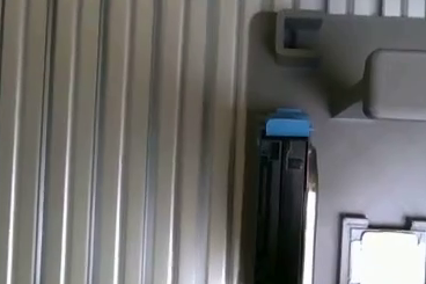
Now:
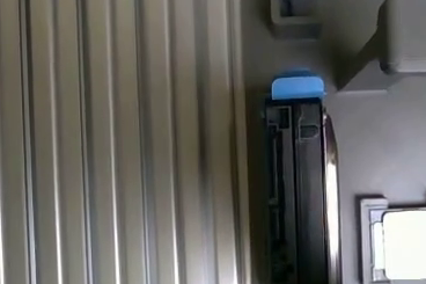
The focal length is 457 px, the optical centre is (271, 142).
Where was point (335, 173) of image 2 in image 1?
[314, 199]
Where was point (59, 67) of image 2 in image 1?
[79, 73]
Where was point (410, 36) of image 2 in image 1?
[388, 88]
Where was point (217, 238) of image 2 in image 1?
[209, 241]
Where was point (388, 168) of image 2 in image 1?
[371, 191]
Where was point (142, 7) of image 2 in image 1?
[160, 25]
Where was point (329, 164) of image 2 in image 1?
[310, 191]
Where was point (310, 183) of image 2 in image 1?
[293, 207]
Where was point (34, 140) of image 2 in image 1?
[50, 138]
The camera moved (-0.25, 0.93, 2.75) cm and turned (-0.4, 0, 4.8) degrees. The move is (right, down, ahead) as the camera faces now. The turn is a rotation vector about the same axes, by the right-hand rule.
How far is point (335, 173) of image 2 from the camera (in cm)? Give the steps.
In image 1: (314, 199)
Lens distortion: small
With the camera's turn undone = (314, 199) rotated by (0.4, 0, -4.8) degrees = (318, 192)
Disparity in y = 192 - 173 = 19 px
Pixels from centre = 192 - 142 = 50 px
Depth = (focal length * move down - pixels from centre * move ahead) / disparity = (457 * 0.93 - 50 * 2.75) / 19 = (425.01 - 137.5) / 19 = 287.51 / 19 = 15.1 cm
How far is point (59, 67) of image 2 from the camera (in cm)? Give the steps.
In image 1: (79, 73)
Lens distortion: small
With the camera's turn undone = (79, 73) rotated by (0.4, 0, -4.8) degrees = (74, 86)
Disparity in y = 86 - 67 = 19 px
Pixels from centre = 86 - 142 = -56 px
Depth = (focal length * move down - pixels from centre * move ahead) / disparity = (457 * 0.93 - (-56) * 2.75) / 19 = (425.01 - (-154)) / 19 = 579.01 / 19 = 30.5 cm
